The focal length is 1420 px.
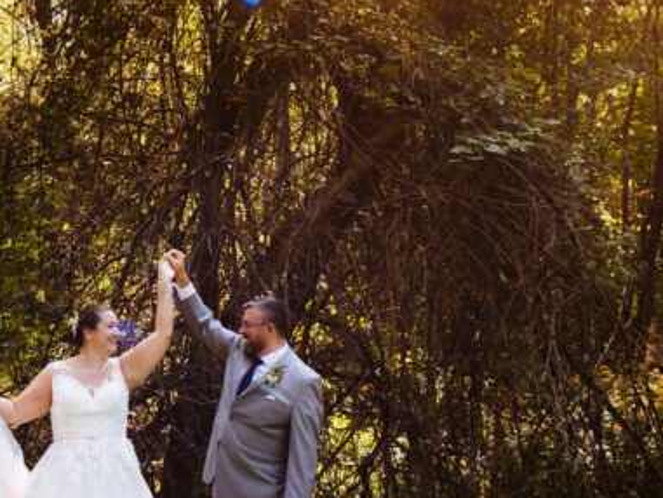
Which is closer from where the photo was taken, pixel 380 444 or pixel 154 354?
pixel 154 354

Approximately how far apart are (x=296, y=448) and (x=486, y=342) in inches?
107

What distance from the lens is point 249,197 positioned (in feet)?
30.3

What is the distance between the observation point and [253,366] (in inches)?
280

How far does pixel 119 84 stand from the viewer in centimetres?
955

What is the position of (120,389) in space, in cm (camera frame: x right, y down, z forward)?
(-107, 71, 712)

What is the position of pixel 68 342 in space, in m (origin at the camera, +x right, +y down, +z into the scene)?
(-1.71, 0.61, 9.11)

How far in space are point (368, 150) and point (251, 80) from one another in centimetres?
91

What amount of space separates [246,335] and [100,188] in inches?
105

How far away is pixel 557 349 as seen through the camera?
30.5ft

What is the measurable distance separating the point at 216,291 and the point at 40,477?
2.57 m

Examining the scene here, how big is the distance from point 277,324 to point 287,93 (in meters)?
2.69

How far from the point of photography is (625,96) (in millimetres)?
13666

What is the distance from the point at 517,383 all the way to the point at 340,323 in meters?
1.19

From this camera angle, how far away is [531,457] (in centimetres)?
928

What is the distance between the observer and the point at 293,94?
945 centimetres

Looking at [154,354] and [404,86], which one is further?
[404,86]

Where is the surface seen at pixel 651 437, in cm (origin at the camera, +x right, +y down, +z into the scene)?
(208, 123, 959)

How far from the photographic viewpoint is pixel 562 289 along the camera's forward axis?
938 centimetres

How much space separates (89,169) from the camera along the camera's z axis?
9510 mm
